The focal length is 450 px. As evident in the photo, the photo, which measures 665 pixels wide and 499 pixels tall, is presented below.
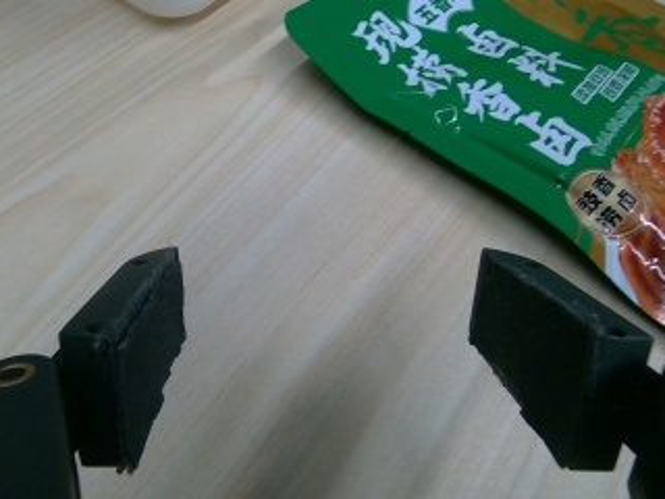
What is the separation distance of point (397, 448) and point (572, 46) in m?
0.184

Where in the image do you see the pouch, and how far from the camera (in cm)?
(553, 115), 17.9 cm

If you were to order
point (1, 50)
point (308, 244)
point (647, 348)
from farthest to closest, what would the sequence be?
point (1, 50)
point (308, 244)
point (647, 348)

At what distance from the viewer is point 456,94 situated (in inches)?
7.12

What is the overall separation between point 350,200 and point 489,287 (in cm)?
7.9

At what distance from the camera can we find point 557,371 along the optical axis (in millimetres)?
78

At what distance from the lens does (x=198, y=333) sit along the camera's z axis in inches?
5.38

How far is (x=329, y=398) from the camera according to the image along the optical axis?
133mm

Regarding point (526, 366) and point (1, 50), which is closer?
point (526, 366)

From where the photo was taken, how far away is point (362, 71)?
0.182 meters

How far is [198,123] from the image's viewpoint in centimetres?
17.3

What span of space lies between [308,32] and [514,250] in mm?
117

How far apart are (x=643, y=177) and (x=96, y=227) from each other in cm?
19.2

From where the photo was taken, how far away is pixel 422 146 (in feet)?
0.593

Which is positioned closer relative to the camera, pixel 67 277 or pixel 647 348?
pixel 647 348

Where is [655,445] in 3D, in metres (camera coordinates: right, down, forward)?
(0.045, 0.028, 0.068)

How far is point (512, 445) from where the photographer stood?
5.29 inches

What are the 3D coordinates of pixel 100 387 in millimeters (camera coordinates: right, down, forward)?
(-34, 20, 63)
